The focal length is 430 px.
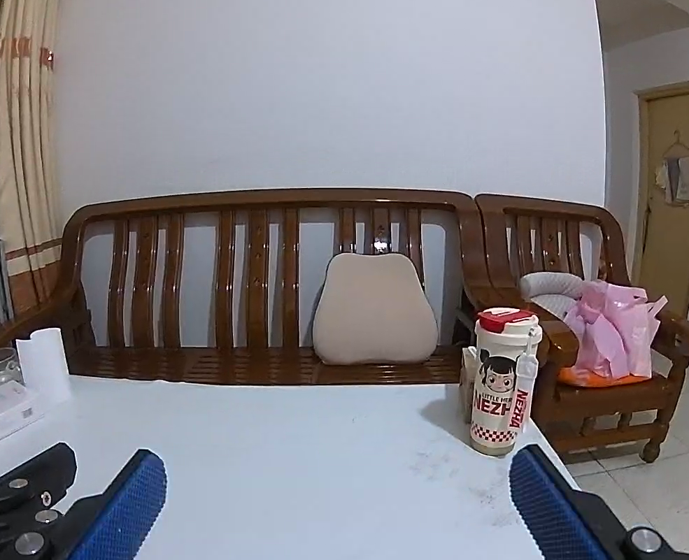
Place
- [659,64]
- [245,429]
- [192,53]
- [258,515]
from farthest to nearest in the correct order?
1. [659,64]
2. [192,53]
3. [245,429]
4. [258,515]

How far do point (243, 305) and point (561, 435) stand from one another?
119.3 centimetres

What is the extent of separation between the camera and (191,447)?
544 mm

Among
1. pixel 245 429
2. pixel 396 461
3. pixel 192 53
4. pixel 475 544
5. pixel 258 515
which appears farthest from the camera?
pixel 192 53

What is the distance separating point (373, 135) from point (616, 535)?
5.372ft

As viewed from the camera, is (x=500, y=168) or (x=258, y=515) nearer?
(x=258, y=515)

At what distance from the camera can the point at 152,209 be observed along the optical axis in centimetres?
154.9

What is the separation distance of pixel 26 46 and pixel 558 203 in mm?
2228

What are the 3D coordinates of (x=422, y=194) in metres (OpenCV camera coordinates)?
(0.291, -0.328, 1.591)

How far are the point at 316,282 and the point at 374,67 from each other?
878 millimetres

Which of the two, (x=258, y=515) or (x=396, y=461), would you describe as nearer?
(x=258, y=515)

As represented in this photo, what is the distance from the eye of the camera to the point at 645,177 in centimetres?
278.2

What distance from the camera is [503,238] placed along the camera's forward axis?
1.530 metres

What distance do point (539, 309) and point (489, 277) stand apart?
0.300 metres

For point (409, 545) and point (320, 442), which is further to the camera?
point (320, 442)

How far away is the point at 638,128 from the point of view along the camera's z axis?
271.5cm

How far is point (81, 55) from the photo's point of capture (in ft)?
4.717

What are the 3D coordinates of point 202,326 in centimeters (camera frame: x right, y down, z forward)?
(-55.2, 17.1, 160.7)

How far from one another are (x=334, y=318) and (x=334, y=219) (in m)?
0.423

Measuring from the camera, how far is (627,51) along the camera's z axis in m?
2.660

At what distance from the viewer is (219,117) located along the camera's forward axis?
5.076 feet

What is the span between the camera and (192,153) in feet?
5.138

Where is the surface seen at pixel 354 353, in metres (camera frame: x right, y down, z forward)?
(0.034, 0.235, 1.373)
